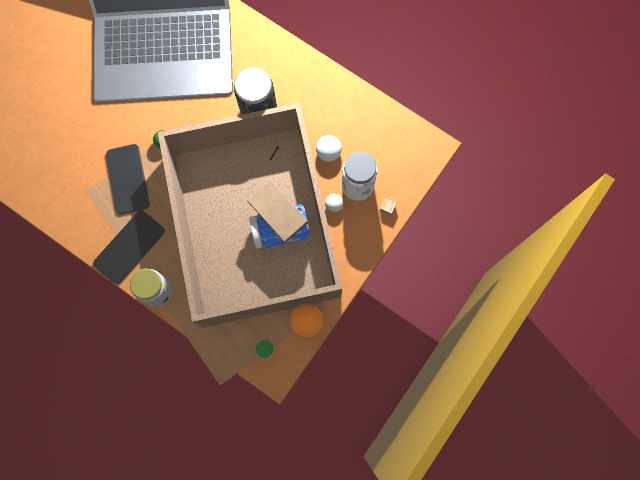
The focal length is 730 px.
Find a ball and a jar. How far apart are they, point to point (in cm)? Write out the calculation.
Ball: at (264, 349), depth ≈ 149.7 cm
Jar: at (359, 176), depth ≈ 147.6 cm
Difference across the image ≈ 40.0 cm
Depth difference = 149.7 − 147.6 = 2.1 cm
Total distance = √(difference across the image² + depth difference²) = √(40.0² + 2.1²) = 40.1 cm
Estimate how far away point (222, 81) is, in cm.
165.5
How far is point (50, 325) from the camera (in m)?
2.40
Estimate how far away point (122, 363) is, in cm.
236.7
